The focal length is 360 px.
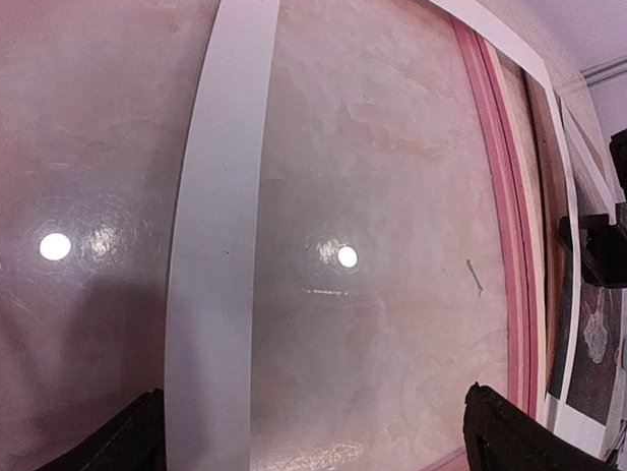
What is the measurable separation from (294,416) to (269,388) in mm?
16

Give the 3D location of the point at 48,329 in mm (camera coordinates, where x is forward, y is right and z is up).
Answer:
(85, -80, -28)

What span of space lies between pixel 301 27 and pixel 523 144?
8.46 inches

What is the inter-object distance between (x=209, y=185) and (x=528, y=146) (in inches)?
10.80

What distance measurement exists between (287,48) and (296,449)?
0.17 metres

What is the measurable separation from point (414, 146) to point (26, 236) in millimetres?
176

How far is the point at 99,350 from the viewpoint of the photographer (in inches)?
3.65

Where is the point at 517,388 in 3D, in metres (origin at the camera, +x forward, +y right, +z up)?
(0.196, 0.135, -0.100)

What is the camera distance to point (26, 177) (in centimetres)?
8.8

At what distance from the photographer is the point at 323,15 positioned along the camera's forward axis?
0.16 meters

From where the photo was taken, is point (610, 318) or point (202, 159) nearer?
point (202, 159)

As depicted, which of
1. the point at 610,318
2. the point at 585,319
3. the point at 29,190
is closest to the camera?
the point at 29,190

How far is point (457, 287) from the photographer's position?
0.18 m

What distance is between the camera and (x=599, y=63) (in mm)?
530

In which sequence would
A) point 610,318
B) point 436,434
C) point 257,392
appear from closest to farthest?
point 257,392 → point 436,434 → point 610,318

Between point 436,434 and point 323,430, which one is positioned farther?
point 436,434

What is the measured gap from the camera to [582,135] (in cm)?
39.7

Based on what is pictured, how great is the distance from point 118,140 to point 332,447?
0.460 feet

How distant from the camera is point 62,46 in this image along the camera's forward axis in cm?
9.6

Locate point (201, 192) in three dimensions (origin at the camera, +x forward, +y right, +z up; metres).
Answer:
(0.119, -0.038, 0.015)

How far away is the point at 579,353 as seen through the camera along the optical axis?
0.28 meters

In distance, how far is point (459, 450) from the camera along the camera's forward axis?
167 mm

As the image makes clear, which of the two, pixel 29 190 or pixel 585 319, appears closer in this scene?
pixel 29 190
